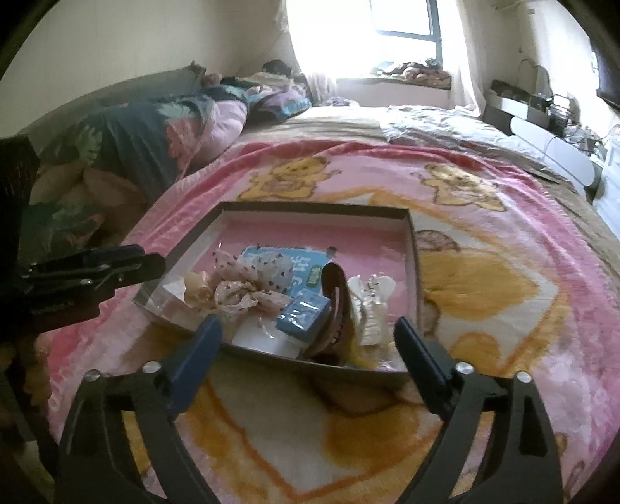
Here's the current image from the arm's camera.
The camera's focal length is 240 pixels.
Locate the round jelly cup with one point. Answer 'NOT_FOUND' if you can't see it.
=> NOT_FOUND
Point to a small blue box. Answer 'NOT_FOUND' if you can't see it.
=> 303,313
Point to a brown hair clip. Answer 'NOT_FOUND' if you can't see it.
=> 338,302
